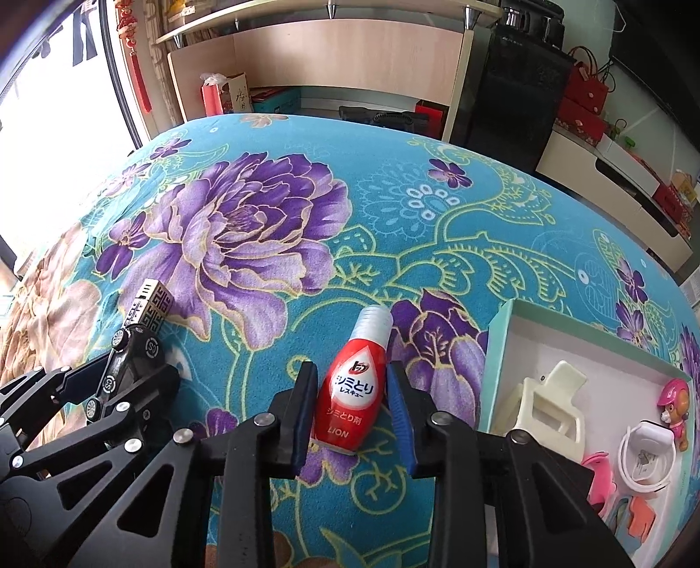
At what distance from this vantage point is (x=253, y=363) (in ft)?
0.438

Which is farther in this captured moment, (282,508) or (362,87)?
(362,87)

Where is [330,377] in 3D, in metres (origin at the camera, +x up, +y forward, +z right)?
(-0.033, 0.110, -0.008)

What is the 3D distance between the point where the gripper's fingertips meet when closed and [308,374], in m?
0.030

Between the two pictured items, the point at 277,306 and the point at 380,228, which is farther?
the point at 380,228

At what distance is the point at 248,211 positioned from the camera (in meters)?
0.195

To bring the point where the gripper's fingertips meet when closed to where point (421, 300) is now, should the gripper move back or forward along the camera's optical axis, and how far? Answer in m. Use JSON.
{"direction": "forward", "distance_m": 0.028}

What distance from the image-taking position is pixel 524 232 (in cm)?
18.7

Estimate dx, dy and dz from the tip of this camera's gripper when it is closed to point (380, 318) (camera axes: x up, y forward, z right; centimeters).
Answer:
(2.7, 0.3, 1.5)

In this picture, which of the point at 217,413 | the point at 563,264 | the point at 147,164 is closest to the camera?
the point at 217,413

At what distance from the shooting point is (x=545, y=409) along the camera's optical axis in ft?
0.323

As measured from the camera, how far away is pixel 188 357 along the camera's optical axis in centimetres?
13.3

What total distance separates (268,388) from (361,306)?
68 millimetres

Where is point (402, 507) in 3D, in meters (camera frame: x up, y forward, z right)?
(-0.098, 0.098, 0.025)

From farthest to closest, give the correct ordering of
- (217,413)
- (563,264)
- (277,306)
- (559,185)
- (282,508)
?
(559,185)
(563,264)
(277,306)
(217,413)
(282,508)

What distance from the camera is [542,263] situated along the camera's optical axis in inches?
6.81

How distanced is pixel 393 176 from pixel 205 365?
206mm

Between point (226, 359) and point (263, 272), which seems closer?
point (226, 359)

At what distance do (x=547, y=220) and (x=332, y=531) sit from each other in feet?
0.955

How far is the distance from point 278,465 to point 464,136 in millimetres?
1286

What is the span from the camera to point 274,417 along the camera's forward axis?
0.076 meters

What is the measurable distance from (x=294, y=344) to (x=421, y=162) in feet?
0.673

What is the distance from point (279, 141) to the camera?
257mm

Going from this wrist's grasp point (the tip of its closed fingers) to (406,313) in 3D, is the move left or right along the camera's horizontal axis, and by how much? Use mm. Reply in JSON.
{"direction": "right", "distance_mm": 32}

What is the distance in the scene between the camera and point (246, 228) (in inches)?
7.29

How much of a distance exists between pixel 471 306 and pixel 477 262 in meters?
0.036

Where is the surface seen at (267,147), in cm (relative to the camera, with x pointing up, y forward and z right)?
(16.7, 25.0, -8.9)
